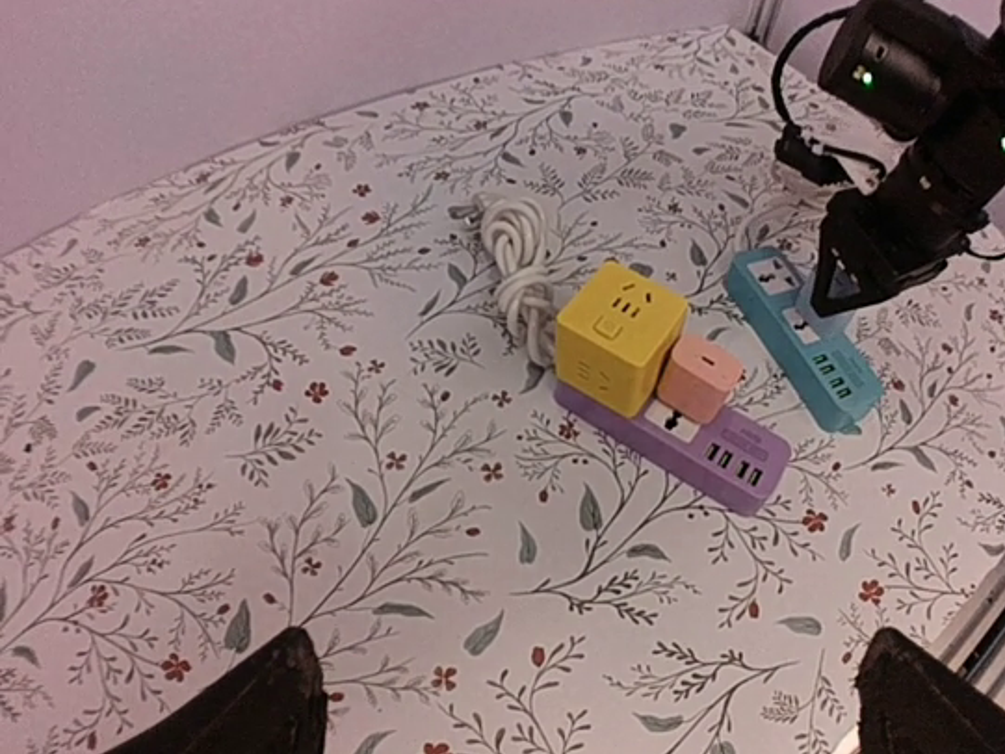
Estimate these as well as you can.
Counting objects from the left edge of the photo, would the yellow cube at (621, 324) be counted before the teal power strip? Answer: Yes.
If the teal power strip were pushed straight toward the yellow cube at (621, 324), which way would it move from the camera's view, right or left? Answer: Left.
